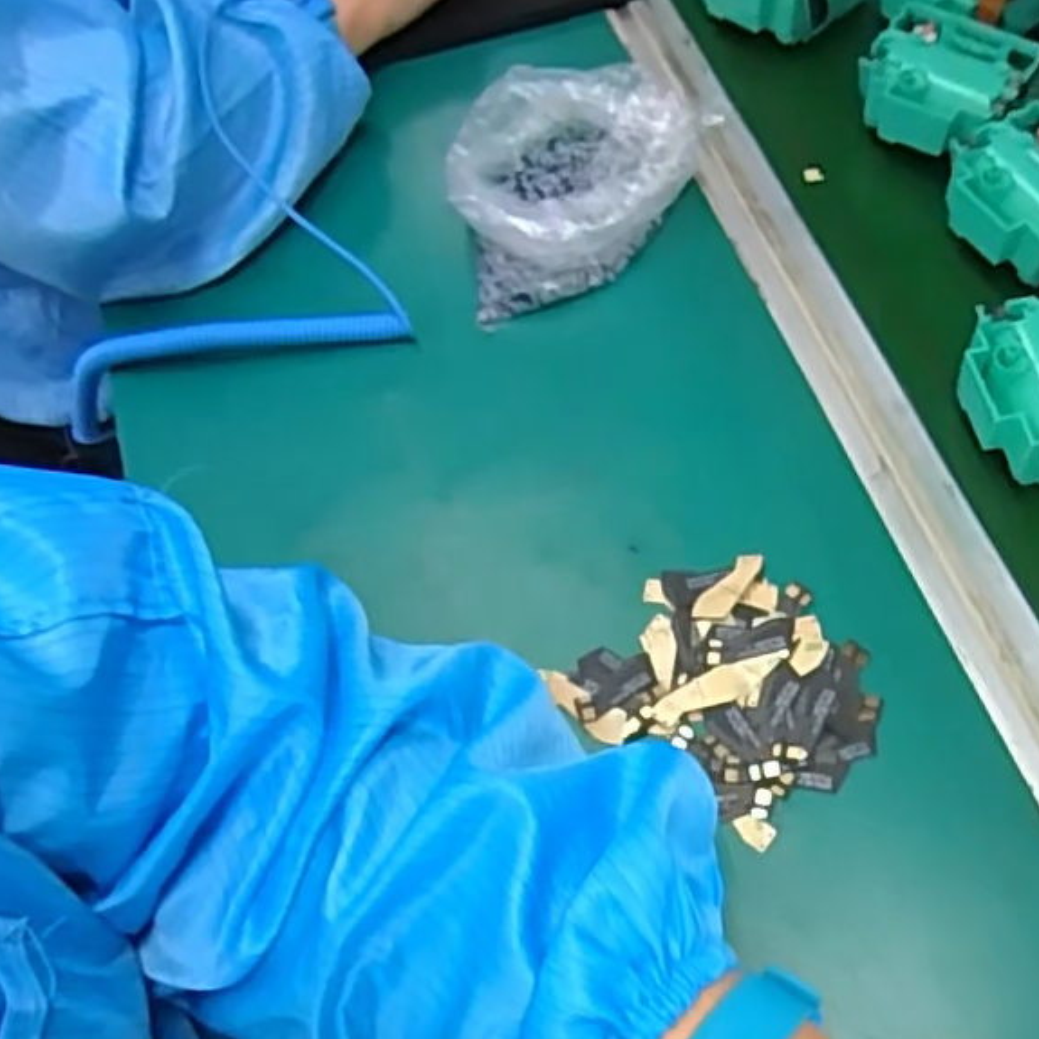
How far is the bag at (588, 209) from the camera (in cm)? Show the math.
Opposite edges: (518, 66), (518, 317)
Physical size: about 12.1 cm
Apparent size = 317 - 66 = 251 px
Focal length: about 1030 px
Depth = focal length * physical size / apparent size = 1030 * 12.1 / 251 = 49.7 cm
